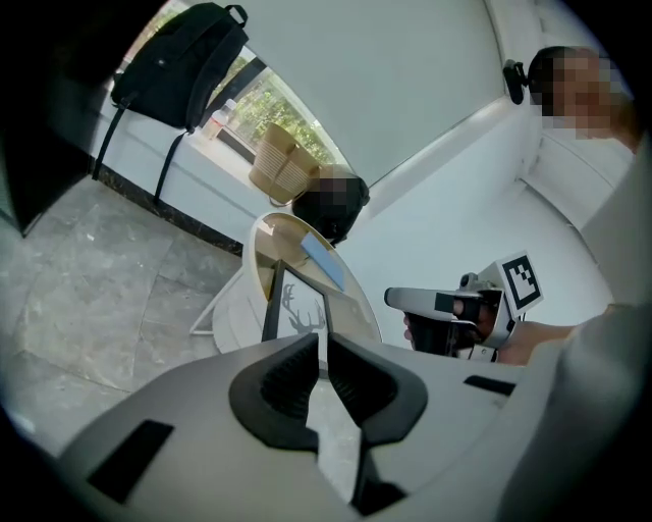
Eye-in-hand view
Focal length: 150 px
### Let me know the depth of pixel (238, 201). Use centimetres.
61.6 cm or so.

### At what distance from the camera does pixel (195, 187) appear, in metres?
Approximately 0.502 m.

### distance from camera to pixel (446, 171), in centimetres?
Roughly 78.6 cm from the viewpoint.

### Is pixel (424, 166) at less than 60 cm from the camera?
No.

